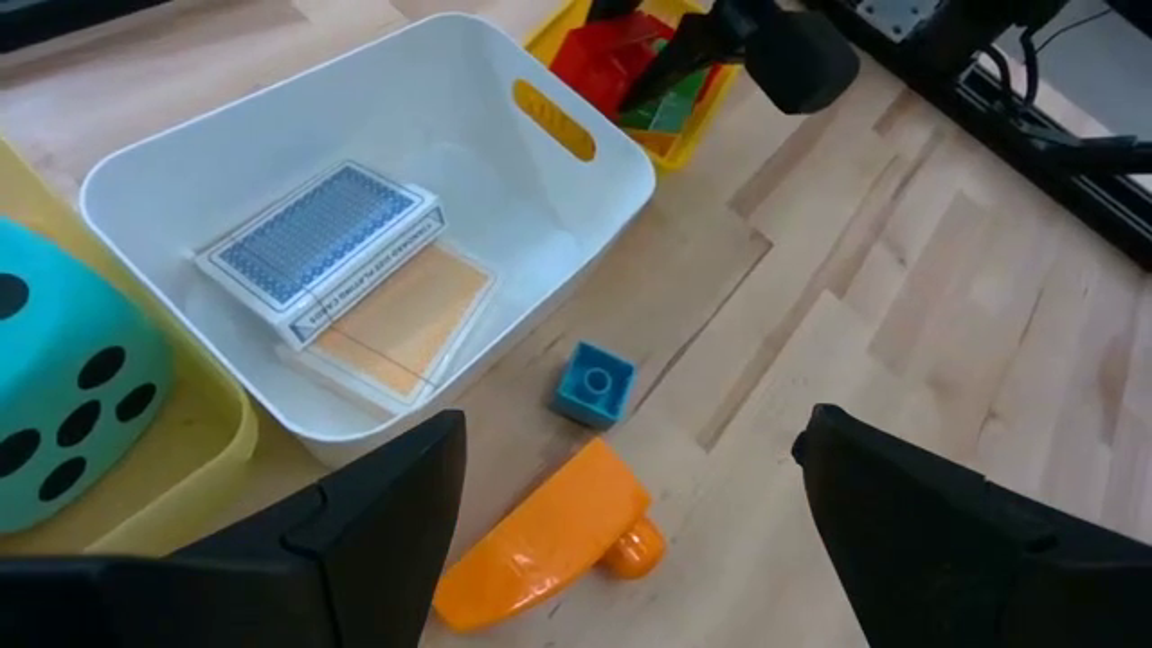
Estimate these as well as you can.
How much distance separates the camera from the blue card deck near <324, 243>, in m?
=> 0.253 m or so.
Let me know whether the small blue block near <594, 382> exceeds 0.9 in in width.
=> Yes.
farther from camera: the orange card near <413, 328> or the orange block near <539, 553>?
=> Probably the orange card.
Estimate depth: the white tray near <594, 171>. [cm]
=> Somewhere near 29.7 cm.
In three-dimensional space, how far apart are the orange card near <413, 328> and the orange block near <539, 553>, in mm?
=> Approximately 113 mm.
